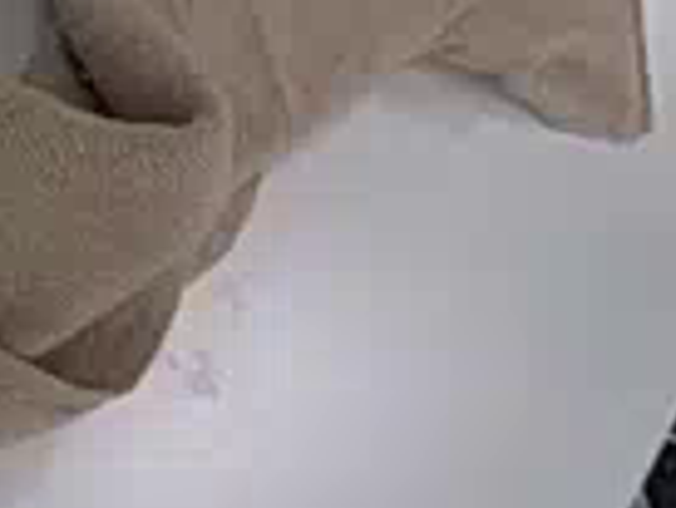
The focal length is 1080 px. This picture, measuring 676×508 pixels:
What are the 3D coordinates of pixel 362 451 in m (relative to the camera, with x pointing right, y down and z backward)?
(0.009, 0.086, -0.476)

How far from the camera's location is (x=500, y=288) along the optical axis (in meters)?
0.570

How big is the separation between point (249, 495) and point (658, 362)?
37.0 cm

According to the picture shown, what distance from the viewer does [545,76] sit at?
56.0cm

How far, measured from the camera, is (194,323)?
1.309ft

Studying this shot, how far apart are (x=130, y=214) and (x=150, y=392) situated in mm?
123

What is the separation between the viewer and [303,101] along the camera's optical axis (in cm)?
39.4

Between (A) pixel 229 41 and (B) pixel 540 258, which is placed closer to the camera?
(A) pixel 229 41

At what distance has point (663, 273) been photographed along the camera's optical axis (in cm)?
71.8

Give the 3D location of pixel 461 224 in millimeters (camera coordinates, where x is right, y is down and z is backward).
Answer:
(55, -13, -542)

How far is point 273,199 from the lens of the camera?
17.20 inches

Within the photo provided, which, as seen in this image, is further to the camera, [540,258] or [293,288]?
[540,258]

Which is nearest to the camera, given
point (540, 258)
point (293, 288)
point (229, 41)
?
point (229, 41)

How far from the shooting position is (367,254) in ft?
1.584

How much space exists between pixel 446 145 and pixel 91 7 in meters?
0.251

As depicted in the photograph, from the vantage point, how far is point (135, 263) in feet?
0.918

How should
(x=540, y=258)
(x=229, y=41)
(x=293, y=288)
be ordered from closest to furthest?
(x=229, y=41) < (x=293, y=288) < (x=540, y=258)

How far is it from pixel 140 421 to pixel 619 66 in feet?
1.185

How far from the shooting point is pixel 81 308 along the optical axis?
28.0 cm

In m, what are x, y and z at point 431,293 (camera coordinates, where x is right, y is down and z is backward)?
(0.041, 0.019, -0.521)

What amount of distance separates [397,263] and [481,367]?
0.085 metres

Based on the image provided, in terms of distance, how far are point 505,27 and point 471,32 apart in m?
0.026
